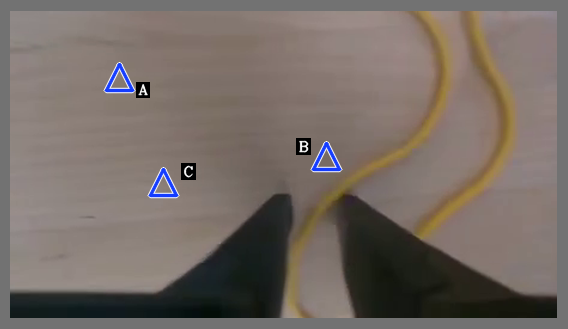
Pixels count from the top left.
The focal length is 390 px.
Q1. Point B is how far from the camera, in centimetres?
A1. 9.1cm

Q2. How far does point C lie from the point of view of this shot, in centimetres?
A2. 8.5cm

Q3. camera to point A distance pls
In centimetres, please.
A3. 7.8cm

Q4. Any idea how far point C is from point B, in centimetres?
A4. 3.7cm

